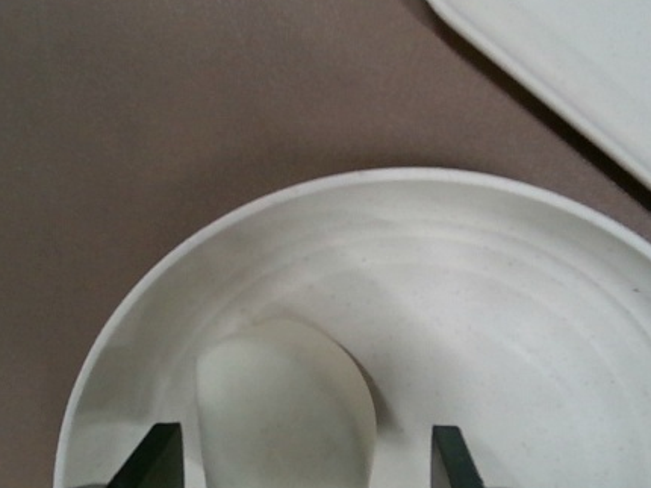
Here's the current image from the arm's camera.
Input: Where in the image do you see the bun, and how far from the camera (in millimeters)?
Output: (x=286, y=444), 133 mm
